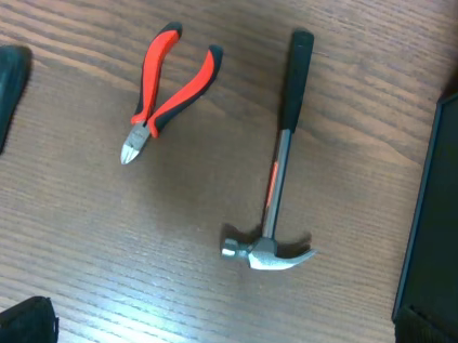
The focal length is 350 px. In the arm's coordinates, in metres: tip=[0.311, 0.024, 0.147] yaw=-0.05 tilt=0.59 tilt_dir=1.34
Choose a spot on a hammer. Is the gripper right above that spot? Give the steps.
Hammer: pixel (258, 253)
Going straight down, the gripper lands at: (199, 269)
Error right in the picture ≈ 0.039 m
Error up in the picture ≈ 0.012 m
Picture right, in the arm's axes = (cos(yaw), sin(yaw)) = (cos(-0.05), sin(-0.05)) = (0.999, -0.050)
Picture up, in the arm's axes = (-sin(yaw), cos(yaw)) = (0.050, 0.999)
Move = error right × picture right + error up × picture up = 0.039 × (0.999, -0.050) + 0.012 × (0.050, 0.999) = (0.040, 0.010) m
New position = tip + move = (0.311, 0.024) + (0.040, 0.010) = (0.351, 0.034) m
Length of the move = √(0.040² + 0.010²) = 0.041 m
Lined up (within 0.02 m)? 0.041 ≥ 0.02, so no
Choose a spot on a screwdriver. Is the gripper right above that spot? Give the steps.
Screwdriver: pixel (7, 71)
Going straight down, the gripper lands at: (199, 269)
Error right in the picture ≈ -0.133 m
Error up in the picture ≈ 0.131 m
Picture right, in the arm's axes = (cos(yaw), sin(yaw)) = (cos(-0.05), sin(-0.05)) = (0.999, -0.050)
Picture up, in the arm's axes = (-sin(yaw), cos(yaw)) = (0.050, 0.999)
Move = error right × picture right + error up × picture up = -0.133 × (0.999, -0.050) + 0.131 × (0.050, 0.999) = (-0.126, 0.138) m
New position = tip + move = (0.311, 0.024) + (-0.126, 0.138) = (0.185, 0.162) m
Length of the move = √((-0.126)² + 0.138²) = 0.187 m
Lined up (within 0.02 m)? 0.187 ≥ 0.02, so no
